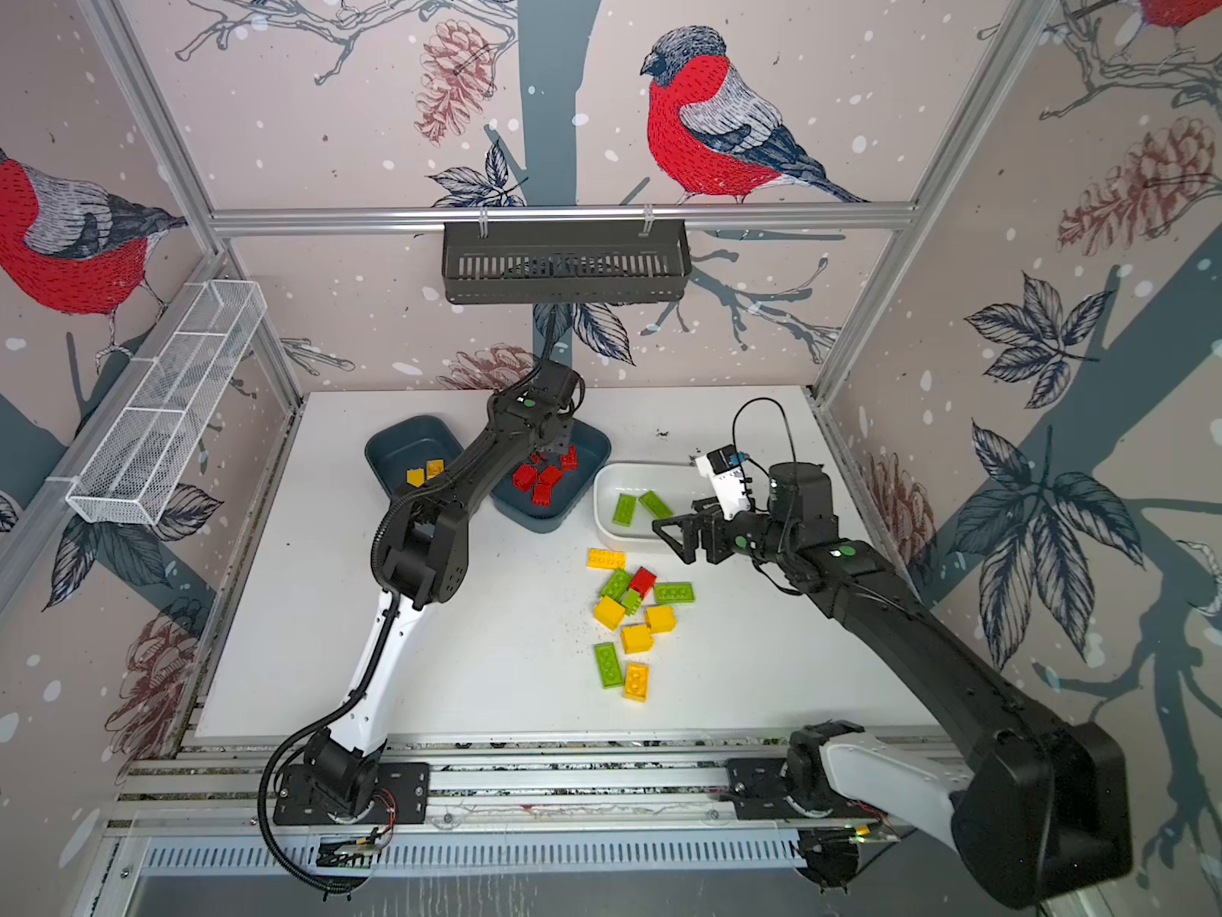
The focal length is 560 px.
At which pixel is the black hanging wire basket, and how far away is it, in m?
(647, 259), 0.974 m
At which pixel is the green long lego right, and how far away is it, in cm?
(667, 594), 93.5 cm
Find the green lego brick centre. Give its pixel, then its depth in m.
(615, 587), 0.941 m
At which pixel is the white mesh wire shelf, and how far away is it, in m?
(166, 416), 0.788 m
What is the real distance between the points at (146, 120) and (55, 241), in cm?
26.8
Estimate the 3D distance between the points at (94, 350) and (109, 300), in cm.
7.7
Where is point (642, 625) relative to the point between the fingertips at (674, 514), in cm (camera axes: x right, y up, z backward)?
-3.5, -18.4, -6.0
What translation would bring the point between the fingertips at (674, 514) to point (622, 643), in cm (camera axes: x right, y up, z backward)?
-6.8, -20.9, -5.3
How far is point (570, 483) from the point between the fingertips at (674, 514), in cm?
25.4
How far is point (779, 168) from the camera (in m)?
0.934
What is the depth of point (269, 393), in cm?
121.8
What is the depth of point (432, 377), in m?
1.269
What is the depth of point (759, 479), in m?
1.099
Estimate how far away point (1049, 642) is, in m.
0.711
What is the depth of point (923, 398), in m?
0.953
